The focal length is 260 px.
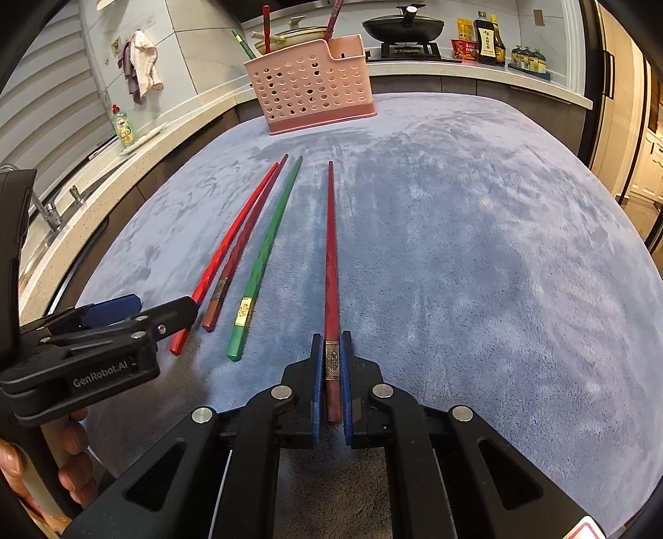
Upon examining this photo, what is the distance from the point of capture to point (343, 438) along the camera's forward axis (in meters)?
0.095

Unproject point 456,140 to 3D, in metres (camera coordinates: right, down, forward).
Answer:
(0.143, -0.159, 0.241)

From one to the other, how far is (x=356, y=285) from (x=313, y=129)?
1.038 feet

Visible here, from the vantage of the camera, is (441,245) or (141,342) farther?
(441,245)

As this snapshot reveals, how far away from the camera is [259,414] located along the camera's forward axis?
63 mm

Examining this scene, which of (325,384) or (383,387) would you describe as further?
(325,384)

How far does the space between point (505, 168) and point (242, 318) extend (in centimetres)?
26.1

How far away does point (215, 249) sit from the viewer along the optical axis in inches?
7.98

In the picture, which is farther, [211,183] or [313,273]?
[211,183]

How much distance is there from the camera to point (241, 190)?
0.858 feet

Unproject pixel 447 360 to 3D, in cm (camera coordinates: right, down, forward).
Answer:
(5.3, 3.8, 10.7)

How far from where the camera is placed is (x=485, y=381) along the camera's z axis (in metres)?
0.095

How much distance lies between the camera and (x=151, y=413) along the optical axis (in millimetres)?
116

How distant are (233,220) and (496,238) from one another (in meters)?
0.217

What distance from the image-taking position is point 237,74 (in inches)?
33.37

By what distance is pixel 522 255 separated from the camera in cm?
12.9

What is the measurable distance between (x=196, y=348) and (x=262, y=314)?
0.050 meters
